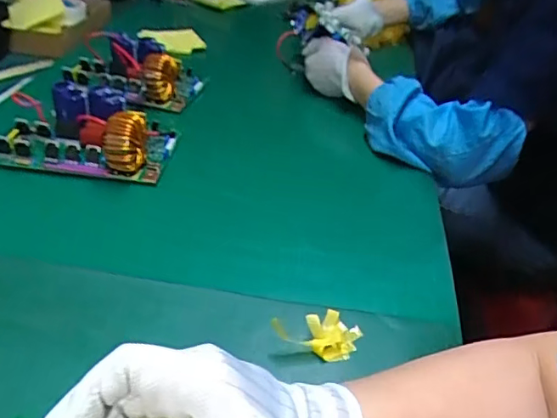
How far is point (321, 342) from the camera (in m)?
0.425
